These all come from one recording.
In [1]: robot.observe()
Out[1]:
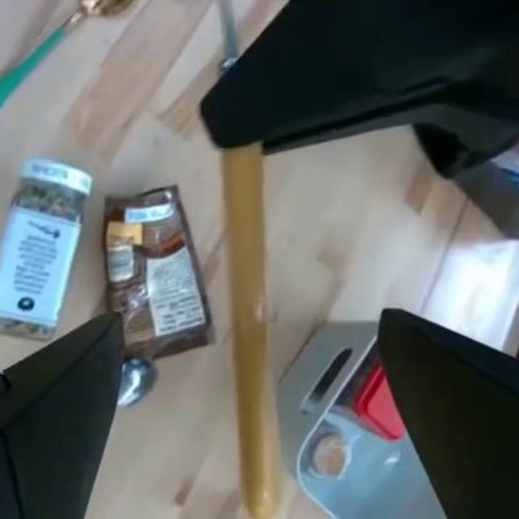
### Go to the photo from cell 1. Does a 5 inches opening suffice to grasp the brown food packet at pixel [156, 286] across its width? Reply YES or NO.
YES

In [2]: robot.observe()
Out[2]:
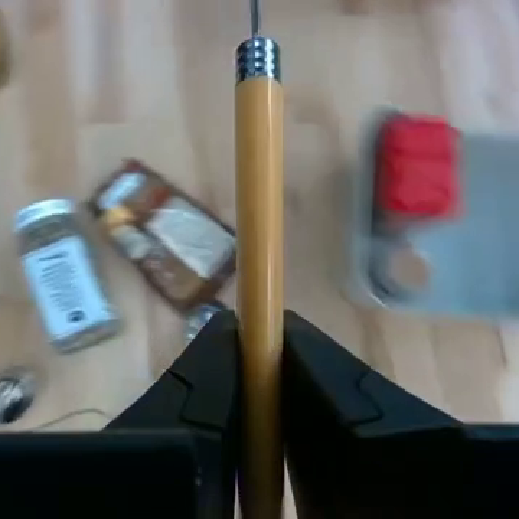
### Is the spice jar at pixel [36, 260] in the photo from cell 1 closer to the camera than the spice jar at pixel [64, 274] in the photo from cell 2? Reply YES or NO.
YES

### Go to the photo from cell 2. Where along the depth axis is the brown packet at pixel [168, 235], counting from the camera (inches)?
14.3 inches

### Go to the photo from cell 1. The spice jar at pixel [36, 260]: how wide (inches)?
1.6 inches

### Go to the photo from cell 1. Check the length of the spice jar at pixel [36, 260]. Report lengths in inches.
4.1 inches

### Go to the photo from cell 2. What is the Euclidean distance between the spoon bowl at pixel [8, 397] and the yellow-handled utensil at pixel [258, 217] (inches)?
12.4 inches

